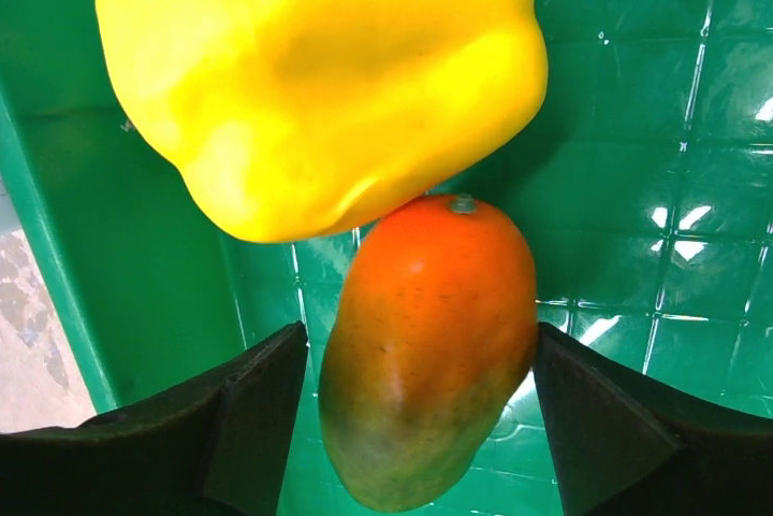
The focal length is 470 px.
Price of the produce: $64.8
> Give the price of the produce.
$64.8
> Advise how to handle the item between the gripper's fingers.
Grip it gently to avoid bruising.
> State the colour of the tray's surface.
The tray's surface is green.
> Lateral offset, tool tip to the mango @ column 434, row 409?
right by 4 mm
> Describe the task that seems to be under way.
The gripper seems to be picking up or putting down a piece of fruit.
